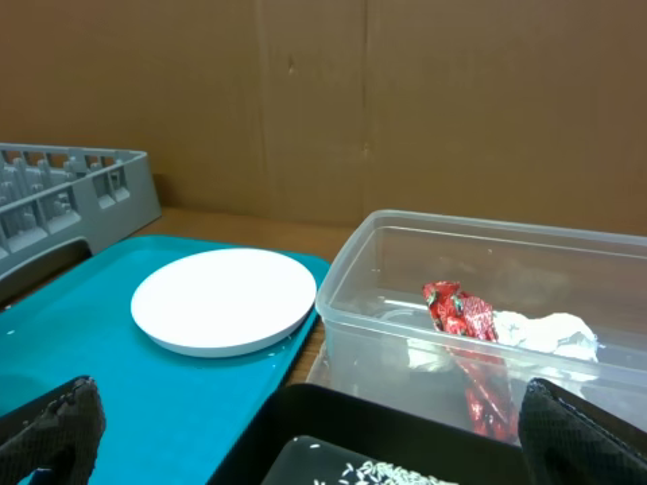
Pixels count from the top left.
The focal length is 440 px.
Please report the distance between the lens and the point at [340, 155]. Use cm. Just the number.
61.4
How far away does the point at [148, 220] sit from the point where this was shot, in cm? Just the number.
67.7
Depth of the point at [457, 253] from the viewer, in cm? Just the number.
42.1
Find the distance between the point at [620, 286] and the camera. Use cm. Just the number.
38.6
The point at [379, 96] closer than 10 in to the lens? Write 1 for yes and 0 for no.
0
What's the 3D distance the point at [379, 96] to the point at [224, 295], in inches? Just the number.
12.5
